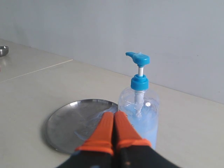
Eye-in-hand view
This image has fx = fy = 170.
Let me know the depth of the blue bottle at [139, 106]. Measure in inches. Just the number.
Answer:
13.7
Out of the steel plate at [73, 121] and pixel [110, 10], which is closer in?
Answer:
steel plate at [73, 121]
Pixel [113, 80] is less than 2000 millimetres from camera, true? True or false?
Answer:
true
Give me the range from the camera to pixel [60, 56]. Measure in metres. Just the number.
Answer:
1.196
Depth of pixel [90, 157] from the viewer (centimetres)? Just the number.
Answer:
6.8
